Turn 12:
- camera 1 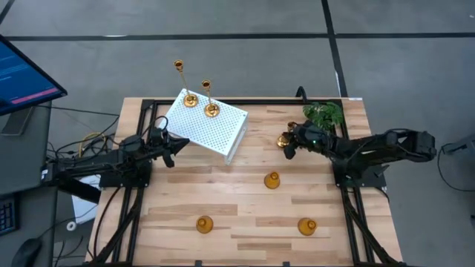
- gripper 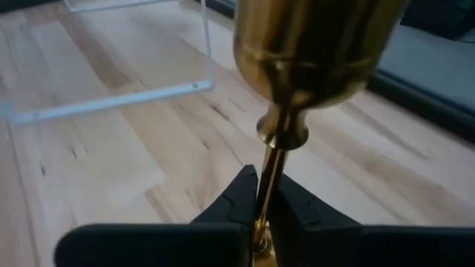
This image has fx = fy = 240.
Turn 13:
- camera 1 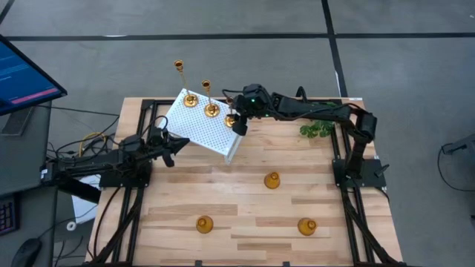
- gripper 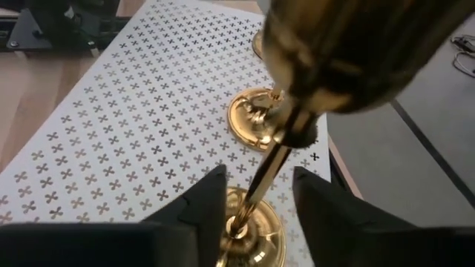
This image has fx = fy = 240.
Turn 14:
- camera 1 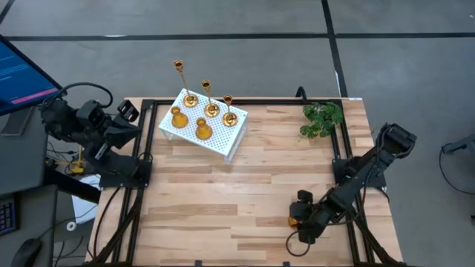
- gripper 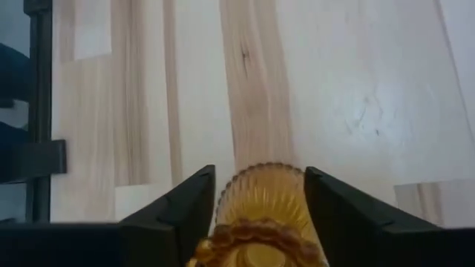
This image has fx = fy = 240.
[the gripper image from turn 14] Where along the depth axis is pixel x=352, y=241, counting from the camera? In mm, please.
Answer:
~68 millimeters.
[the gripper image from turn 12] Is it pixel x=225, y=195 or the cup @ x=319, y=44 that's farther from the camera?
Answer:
Pixel x=225, y=195.
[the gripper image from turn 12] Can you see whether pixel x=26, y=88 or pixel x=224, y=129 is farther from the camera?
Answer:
Pixel x=26, y=88.
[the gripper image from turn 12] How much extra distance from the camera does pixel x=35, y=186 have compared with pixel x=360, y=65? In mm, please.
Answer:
~146 millimeters.
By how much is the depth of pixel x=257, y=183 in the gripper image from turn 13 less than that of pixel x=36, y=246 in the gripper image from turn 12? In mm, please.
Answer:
77 millimeters.
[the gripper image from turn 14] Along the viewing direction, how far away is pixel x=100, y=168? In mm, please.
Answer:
~173 millimeters.
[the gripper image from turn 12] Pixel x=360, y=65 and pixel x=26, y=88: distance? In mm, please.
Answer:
~374 millimeters.
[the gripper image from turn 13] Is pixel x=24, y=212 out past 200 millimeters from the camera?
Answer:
Nope.
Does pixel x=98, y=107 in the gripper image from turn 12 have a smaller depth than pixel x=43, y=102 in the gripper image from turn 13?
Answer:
Yep.
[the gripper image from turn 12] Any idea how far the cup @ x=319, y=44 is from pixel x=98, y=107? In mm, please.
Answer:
~274 millimeters.
